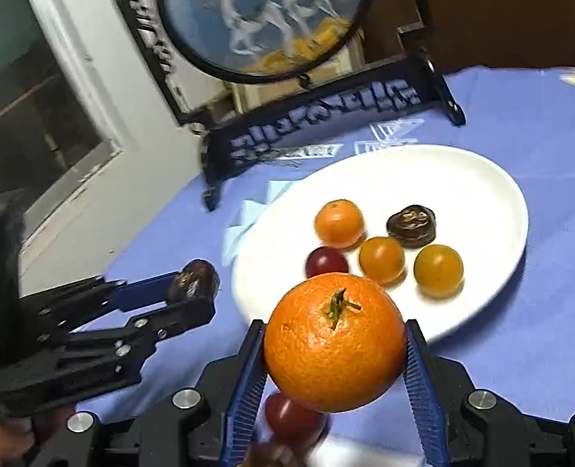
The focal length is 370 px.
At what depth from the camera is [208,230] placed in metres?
0.499

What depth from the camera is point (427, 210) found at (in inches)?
11.75

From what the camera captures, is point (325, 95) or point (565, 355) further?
point (325, 95)

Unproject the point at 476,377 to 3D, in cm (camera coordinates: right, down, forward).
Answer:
(11.8, 9.2, 20.0)

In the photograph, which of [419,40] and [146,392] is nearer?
[146,392]

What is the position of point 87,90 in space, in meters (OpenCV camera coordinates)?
(-0.804, -0.554, 1.229)

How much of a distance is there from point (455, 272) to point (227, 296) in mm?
225

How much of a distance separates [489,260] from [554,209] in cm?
9.6

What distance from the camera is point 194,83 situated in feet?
4.876

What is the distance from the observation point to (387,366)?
0.099 meters

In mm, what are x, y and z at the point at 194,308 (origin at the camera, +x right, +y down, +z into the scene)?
(-56, 44, 213)

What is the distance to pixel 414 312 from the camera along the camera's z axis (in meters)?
0.253

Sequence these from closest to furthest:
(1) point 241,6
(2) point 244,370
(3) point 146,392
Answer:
(2) point 244,370 → (3) point 146,392 → (1) point 241,6

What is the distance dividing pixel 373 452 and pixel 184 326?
5.41 inches

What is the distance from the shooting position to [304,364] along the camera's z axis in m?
0.099

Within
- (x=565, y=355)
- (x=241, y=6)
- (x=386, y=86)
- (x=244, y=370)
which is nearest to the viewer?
(x=244, y=370)

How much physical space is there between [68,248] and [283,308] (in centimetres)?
134.3

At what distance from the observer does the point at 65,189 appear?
1234mm

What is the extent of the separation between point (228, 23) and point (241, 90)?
44.37 inches

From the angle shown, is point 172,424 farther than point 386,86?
No

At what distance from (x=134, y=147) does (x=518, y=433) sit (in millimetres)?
1520

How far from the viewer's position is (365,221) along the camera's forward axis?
361 millimetres

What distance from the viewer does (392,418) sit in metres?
0.207
